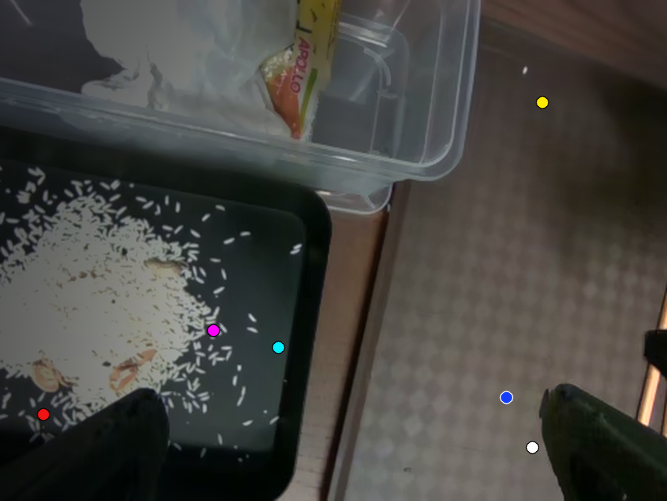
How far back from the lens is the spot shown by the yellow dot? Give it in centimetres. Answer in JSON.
{"estimate_cm": 35.5}
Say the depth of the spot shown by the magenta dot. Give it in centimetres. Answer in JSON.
{"estimate_cm": 29.2}
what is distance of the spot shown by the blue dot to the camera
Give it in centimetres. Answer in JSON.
{"estimate_cm": 32.6}
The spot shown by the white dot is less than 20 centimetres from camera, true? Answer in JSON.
{"estimate": false}
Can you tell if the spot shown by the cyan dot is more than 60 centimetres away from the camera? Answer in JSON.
{"estimate": false}
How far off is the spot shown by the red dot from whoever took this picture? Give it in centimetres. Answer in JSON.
{"estimate_cm": 27.0}
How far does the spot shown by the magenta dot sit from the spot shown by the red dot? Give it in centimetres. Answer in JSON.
{"estimate_cm": 10.6}
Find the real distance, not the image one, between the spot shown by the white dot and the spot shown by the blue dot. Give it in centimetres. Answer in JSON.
{"estimate_cm": 4.3}
